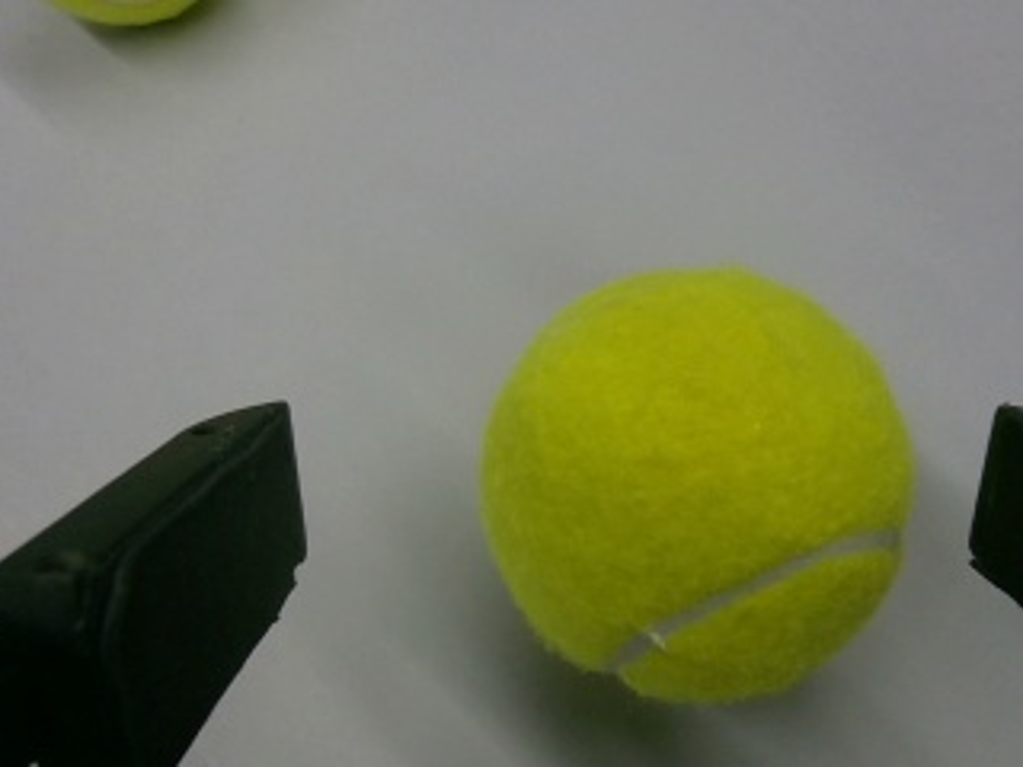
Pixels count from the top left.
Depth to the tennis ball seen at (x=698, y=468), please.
Roughly 8.2 centimeters.
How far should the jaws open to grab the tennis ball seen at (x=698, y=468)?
Roughly 5.8 centimeters.
